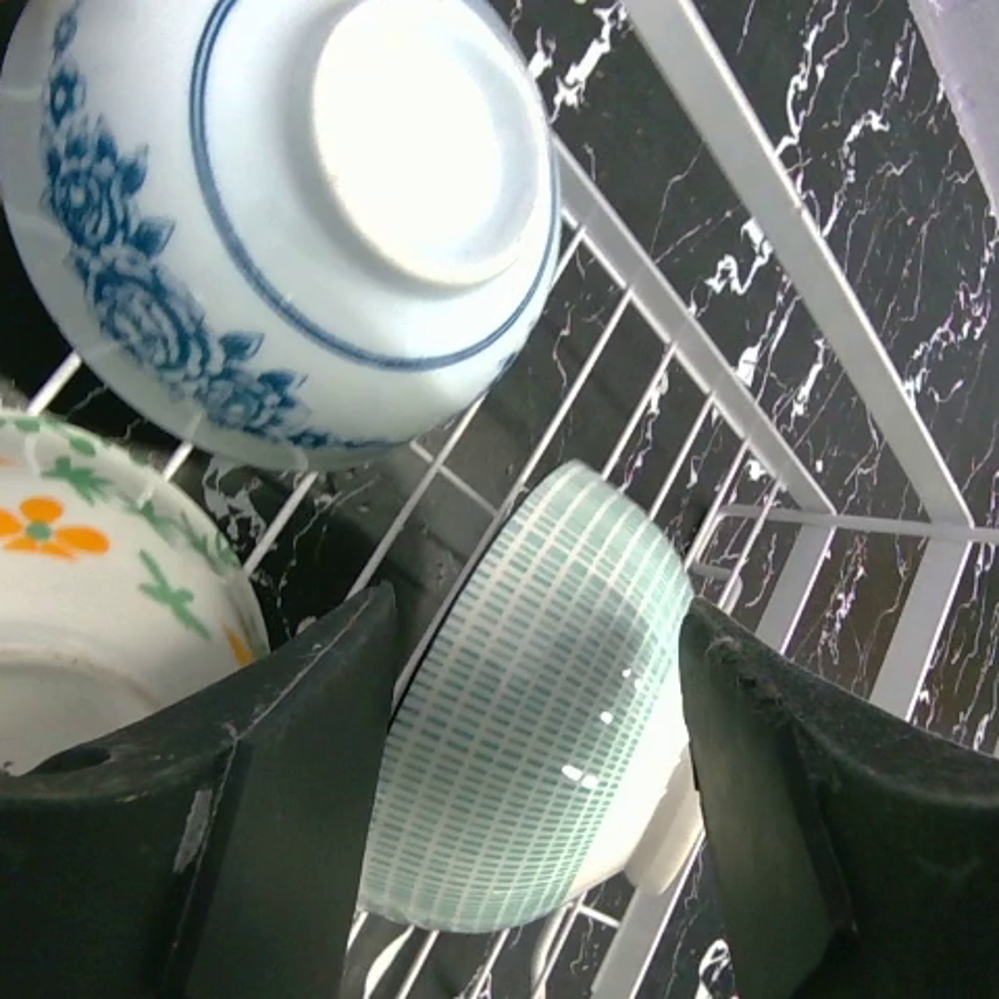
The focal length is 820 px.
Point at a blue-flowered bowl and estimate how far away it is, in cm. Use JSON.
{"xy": [284, 209], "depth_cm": 13.1}
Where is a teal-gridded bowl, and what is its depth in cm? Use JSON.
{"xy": [533, 748], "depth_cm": 15.7}
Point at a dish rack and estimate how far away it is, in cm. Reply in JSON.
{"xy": [848, 334], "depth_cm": 22.8}
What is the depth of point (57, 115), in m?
0.13
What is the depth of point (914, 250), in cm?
47.2
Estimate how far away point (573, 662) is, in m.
0.16
